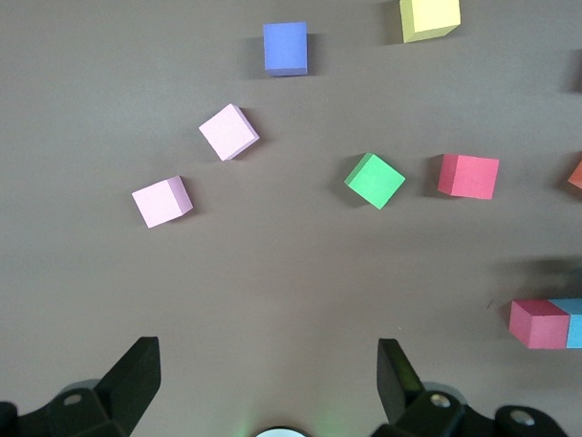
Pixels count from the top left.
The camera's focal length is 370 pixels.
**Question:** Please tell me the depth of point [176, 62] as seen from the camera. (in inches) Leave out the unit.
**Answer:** 23.0

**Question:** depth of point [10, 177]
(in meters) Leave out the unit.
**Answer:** 0.635

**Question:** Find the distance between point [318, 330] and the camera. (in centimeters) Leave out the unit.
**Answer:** 67.3

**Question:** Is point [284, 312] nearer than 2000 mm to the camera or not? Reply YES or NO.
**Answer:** YES

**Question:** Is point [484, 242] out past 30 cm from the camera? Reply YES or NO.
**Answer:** YES

